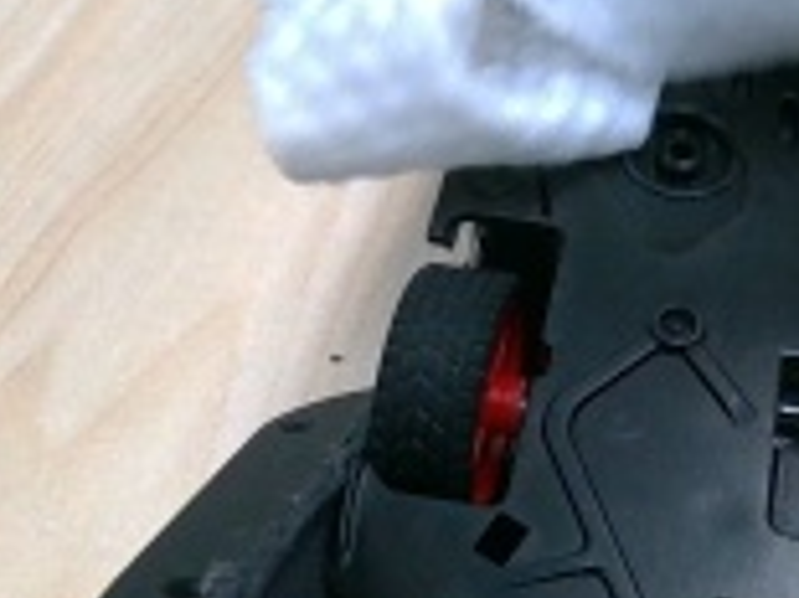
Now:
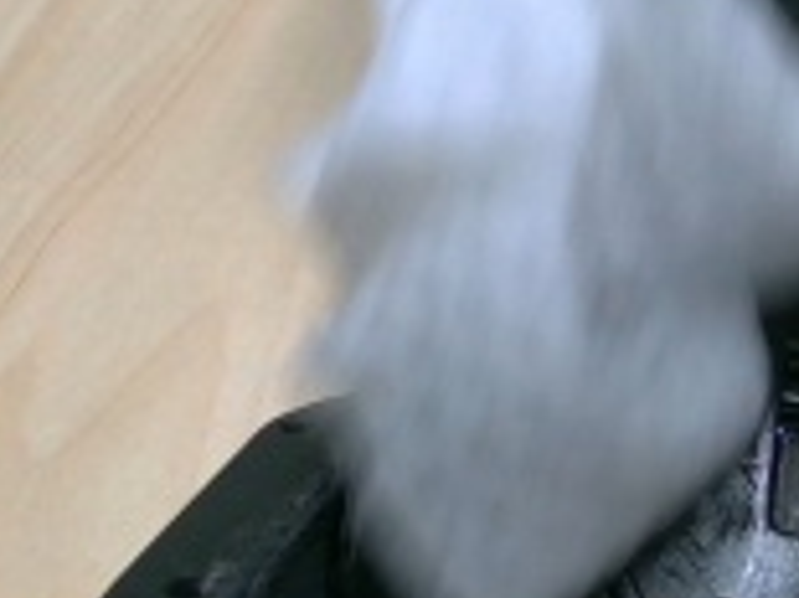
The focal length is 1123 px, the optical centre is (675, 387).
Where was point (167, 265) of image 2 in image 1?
[186, 265]
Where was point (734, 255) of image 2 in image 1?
moved
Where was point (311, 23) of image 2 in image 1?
hidden
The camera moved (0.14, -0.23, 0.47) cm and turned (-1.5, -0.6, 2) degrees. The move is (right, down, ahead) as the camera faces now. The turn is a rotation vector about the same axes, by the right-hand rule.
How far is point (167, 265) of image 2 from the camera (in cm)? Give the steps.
Same point in image 1: (186, 265)
Lens distortion: small
Without the rotation = (186, 265) rotated by (1.5, 0.6, -2) degrees = (194, 253)
Shift in x = 194 − 167 = 27 px
Pixels from centre = 194 − 675 = -481 px
Depth = (focal length × move right − pixels from centre × move ahead) / shift = (1123 × 0.14 − (-481) × 0.47) / 27 = (157.22 − (-226.07)) / 27 = 383.29 / 27 = 14.2 cm
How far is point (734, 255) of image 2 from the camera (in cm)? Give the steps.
Same point in image 1: it moved, so can't triangulate
Depth ≈ 7.0 cm
